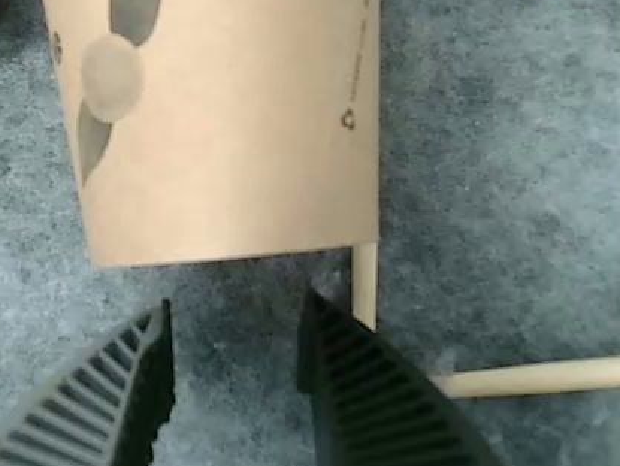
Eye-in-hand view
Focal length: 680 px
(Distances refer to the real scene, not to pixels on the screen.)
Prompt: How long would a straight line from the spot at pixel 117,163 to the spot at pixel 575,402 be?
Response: 91mm

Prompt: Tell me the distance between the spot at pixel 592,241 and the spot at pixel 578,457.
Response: 38mm

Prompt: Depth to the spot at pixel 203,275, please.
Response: 131mm

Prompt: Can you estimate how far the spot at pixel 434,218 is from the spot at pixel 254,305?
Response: 38mm

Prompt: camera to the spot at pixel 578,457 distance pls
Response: 128mm

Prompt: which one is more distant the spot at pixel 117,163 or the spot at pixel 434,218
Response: the spot at pixel 434,218

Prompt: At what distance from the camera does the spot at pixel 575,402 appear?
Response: 129mm

